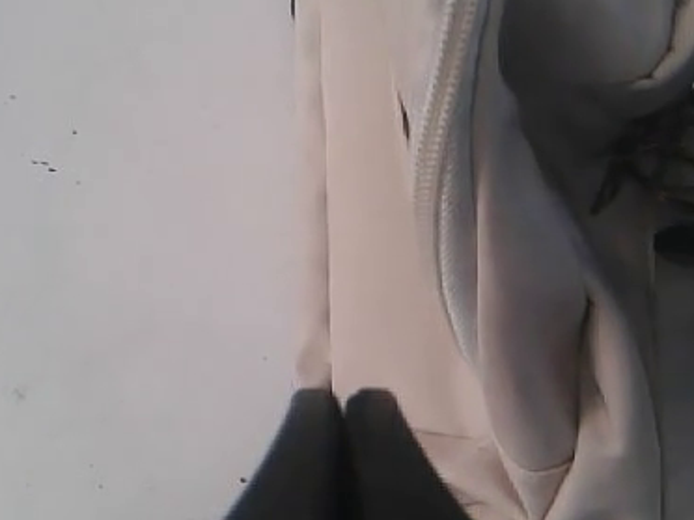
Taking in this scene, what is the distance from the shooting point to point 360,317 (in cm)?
30.9

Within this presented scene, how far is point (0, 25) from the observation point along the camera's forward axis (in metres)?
0.354

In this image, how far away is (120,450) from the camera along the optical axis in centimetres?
31.8

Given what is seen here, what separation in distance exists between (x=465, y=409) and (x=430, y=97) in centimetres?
13.0

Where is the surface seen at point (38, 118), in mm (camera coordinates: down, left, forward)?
(-54, 117, 346)

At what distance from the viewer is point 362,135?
322mm

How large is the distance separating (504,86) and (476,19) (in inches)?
0.81

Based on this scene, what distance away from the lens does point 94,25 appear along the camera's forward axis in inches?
14.09

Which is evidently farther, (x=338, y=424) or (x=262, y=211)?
(x=262, y=211)

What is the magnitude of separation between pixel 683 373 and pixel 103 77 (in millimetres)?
235

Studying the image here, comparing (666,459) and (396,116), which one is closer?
(666,459)

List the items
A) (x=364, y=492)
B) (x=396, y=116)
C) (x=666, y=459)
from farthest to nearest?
(x=396, y=116) → (x=666, y=459) → (x=364, y=492)

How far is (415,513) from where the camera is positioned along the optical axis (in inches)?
3.42

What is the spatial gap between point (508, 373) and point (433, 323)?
3.23 inches

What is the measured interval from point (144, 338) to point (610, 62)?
19.5cm

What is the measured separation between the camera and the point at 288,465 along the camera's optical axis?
9.6 cm

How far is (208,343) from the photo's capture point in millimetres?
330

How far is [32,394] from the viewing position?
32.0 centimetres

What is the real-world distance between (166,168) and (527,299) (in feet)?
0.593

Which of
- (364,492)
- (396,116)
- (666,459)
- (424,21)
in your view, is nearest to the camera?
(364,492)

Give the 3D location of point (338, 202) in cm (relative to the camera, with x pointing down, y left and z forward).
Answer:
(-2.0, 0.3, 32.3)

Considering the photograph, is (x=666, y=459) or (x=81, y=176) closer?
(x=666, y=459)

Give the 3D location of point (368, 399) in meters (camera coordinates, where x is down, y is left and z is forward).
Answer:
(0.017, -0.003, 0.113)
